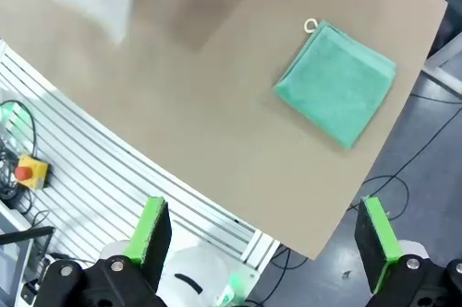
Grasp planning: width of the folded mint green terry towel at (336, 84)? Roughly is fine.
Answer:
Just about 17 cm.
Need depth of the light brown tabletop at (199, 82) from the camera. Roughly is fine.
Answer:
I'd say 63 cm.
